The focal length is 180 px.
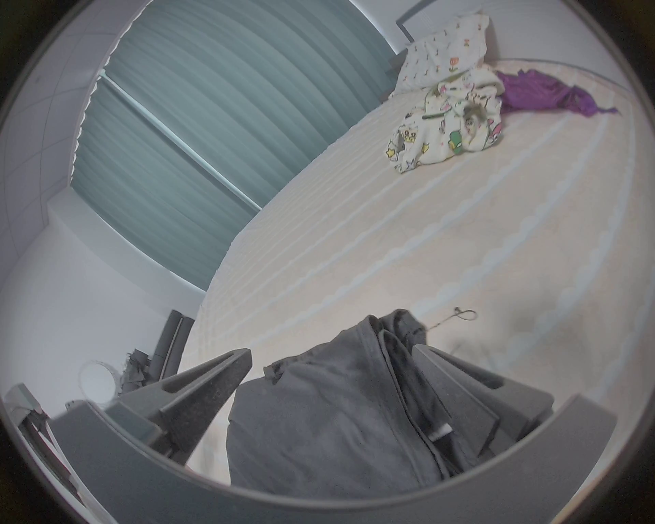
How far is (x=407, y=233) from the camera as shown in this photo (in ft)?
0.735

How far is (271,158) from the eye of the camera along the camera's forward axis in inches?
51.45

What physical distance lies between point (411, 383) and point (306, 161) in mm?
1586

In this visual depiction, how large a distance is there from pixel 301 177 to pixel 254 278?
708 millimetres

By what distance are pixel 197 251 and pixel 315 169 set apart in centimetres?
177.9

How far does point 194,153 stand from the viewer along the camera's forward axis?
1.133 m

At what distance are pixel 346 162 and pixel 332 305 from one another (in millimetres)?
535

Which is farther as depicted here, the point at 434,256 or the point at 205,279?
the point at 205,279

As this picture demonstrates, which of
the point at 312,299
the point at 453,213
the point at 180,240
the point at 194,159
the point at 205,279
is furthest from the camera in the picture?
the point at 205,279

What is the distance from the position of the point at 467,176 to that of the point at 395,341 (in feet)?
0.809

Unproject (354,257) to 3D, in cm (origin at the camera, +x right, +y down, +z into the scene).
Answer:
(4.2, -0.8, 27.0)

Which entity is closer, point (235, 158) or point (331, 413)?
point (331, 413)

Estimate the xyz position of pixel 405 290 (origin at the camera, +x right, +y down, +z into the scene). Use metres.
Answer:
(0.086, 0.030, 0.182)

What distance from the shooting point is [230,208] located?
154.2 centimetres

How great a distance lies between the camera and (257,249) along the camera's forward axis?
685 millimetres

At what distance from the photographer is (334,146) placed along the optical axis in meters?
0.912

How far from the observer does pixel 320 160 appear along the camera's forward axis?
90.3 centimetres

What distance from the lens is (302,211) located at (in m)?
0.572

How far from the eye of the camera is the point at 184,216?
1.499m

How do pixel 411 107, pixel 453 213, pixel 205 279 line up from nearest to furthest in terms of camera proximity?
pixel 453 213, pixel 411 107, pixel 205 279

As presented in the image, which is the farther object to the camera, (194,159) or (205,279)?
(205,279)

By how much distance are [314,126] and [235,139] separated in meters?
0.645

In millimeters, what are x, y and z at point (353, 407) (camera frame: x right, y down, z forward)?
(21, 114, 115)
